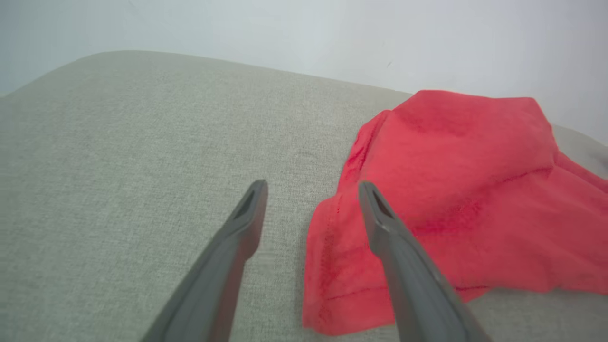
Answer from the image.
Which of these is closer to the viewer: the spot at pixel x=281, y=20 or the spot at pixel x=157, y=288?
Answer: the spot at pixel x=157, y=288
the camera and the spot at pixel x=388, y=90 more than 500 millimeters apart?
Answer: no
Which of the spot at pixel x=512, y=113 or the spot at pixel x=426, y=268 is the shorter distance from the camera?
Answer: the spot at pixel x=426, y=268
Camera distance of the spot at pixel x=414, y=205?
Answer: 167 millimeters
Distance from the spot at pixel x=157, y=288 to the spot at pixel x=281, y=20?
Answer: 543 millimeters
Compute the depth of the spot at pixel x=170, y=103 in camera coordinates.
Answer: 245 millimeters
